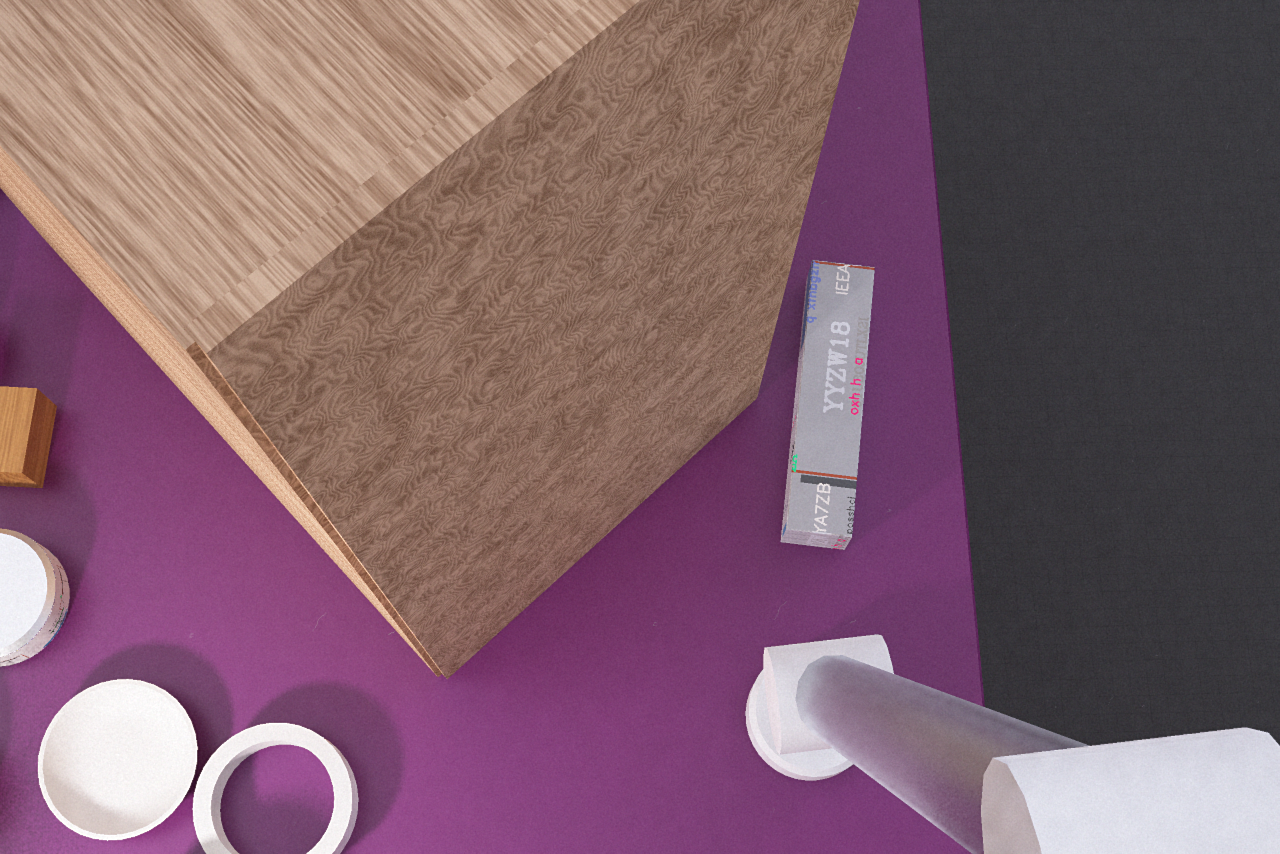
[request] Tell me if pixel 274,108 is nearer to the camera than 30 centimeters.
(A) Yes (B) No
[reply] (B) No
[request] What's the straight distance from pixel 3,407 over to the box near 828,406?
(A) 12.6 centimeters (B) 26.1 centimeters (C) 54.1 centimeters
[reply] (C) 54.1 centimeters
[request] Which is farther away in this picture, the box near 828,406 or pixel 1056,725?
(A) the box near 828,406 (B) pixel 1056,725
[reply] (B) pixel 1056,725
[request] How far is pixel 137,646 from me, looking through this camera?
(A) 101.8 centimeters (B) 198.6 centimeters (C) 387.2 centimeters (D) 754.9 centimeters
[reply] (A) 101.8 centimeters
